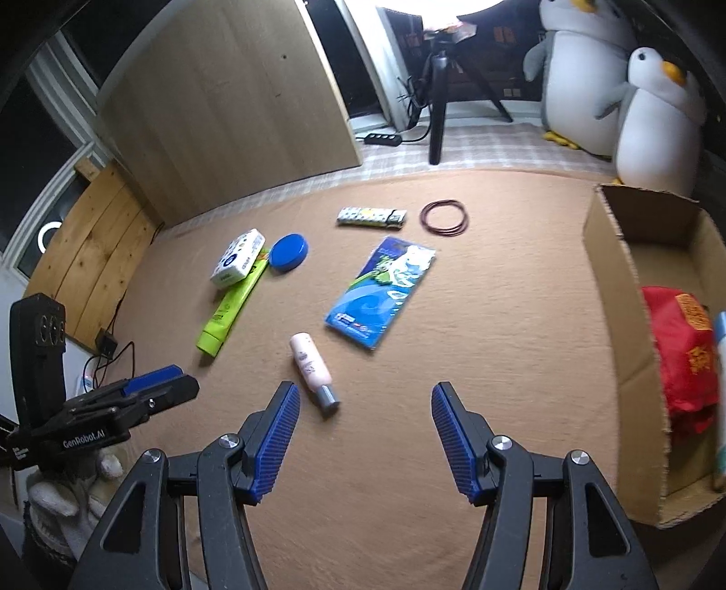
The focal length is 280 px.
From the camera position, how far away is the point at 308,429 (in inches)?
8.65

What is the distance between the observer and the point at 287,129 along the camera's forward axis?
354 mm

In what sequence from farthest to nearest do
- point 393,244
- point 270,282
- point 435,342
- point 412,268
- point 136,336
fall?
point 136,336, point 270,282, point 393,244, point 412,268, point 435,342

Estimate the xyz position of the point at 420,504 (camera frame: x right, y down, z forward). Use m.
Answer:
(0.040, 0.134, 0.164)

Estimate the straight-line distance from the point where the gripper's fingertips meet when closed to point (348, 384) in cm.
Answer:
10.2

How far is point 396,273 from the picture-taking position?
25.6 cm

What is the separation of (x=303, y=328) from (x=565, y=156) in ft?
1.365

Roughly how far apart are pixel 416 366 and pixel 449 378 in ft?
0.094

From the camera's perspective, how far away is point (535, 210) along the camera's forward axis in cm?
24.4

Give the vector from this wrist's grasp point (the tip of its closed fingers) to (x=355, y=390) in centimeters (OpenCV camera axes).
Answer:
(-0.8, 2.5, 9.4)

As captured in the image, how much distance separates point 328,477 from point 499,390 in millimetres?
147

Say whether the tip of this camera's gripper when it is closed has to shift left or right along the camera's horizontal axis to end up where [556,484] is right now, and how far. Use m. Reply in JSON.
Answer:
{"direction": "right", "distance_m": 0.055}

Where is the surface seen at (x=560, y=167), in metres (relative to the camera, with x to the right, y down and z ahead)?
(0.258, -0.195, 0.263)

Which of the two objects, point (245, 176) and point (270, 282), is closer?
point (270, 282)

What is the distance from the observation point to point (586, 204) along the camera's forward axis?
223mm

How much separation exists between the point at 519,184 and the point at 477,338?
0.676ft

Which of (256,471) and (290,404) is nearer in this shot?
(256,471)

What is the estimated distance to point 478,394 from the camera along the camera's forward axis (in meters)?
0.188

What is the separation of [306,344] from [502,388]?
16.4cm

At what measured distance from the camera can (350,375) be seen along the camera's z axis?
231 mm

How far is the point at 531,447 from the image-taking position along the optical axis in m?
0.156

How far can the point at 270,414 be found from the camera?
0.298 ft

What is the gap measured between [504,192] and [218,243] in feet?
1.435

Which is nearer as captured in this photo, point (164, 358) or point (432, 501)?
point (432, 501)

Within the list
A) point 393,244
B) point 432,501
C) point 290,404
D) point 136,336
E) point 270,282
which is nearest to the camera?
point 290,404

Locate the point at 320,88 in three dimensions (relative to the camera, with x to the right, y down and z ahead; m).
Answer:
(-0.061, -0.316, 0.291)

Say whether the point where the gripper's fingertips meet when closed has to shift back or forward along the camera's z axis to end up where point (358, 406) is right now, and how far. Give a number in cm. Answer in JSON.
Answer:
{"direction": "forward", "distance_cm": 8.7}
